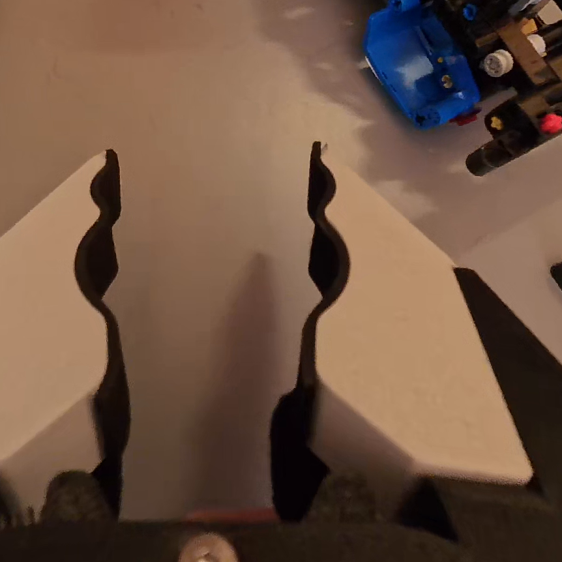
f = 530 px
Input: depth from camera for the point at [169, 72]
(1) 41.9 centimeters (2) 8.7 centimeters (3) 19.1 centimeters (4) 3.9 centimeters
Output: 3
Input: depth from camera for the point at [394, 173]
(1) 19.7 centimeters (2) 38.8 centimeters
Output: 1
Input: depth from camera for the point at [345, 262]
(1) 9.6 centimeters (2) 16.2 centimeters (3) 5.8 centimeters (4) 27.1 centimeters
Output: 1
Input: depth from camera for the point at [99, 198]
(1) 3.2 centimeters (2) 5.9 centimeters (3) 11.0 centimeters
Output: 3
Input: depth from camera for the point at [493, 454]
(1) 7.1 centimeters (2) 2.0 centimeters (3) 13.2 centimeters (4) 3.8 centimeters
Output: 1
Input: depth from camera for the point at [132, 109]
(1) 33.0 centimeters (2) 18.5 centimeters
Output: 2
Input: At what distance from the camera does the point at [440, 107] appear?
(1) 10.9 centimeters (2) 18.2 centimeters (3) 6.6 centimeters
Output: 2
